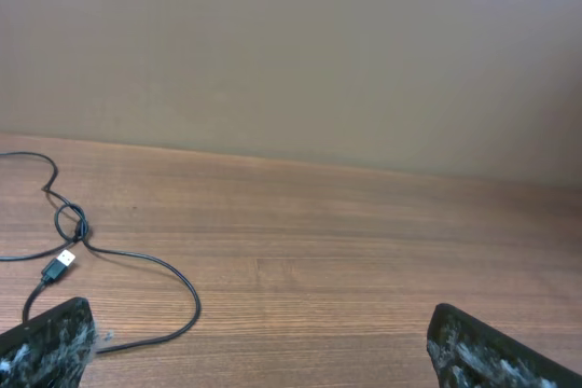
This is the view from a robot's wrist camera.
Q: State the distance between the gripper fingertips and the small connector @ (53, 273). No need to be exact. Answer in a sentence.
A: It's 11 inches.
